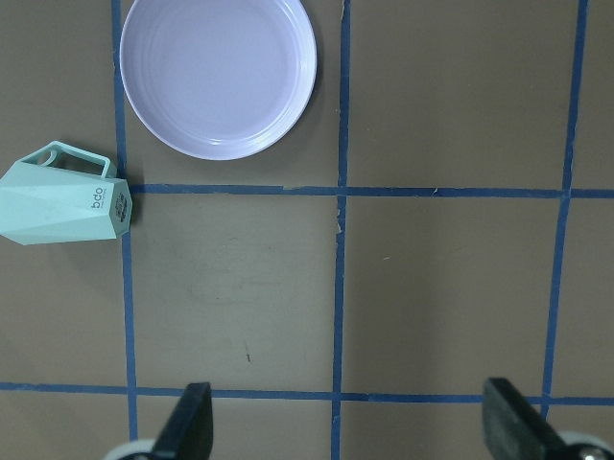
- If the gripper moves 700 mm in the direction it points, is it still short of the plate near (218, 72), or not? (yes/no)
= no
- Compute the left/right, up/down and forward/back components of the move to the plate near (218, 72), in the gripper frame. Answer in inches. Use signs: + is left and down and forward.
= [4.4, -7.5, 13.1]
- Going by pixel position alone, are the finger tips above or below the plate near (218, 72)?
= below
